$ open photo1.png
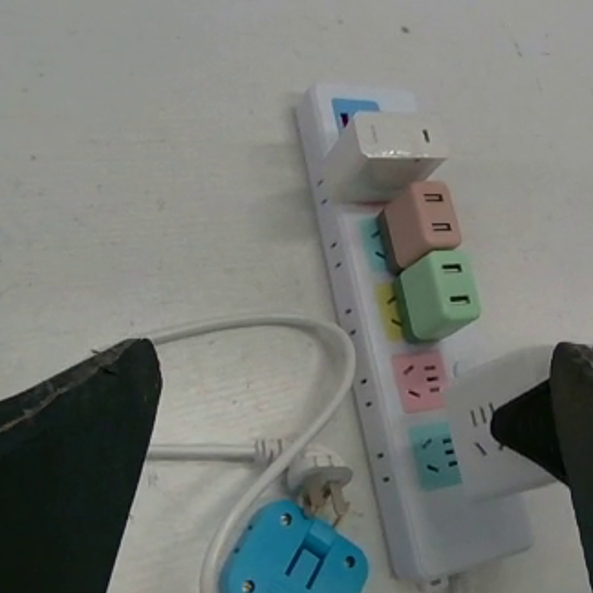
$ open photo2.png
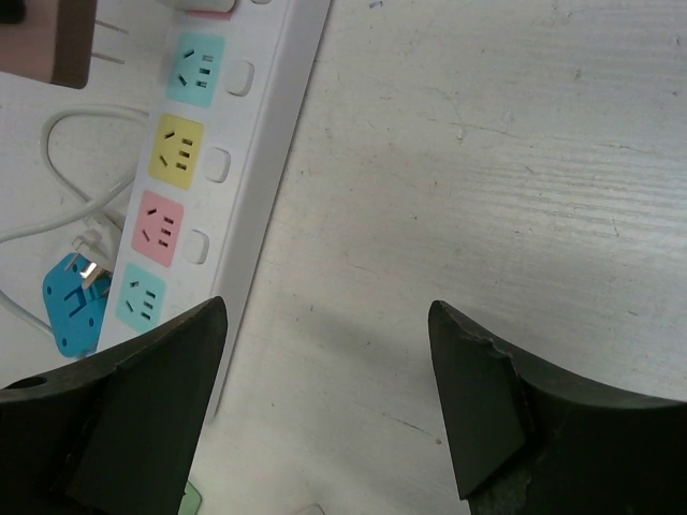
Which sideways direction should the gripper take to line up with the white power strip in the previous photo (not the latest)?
right
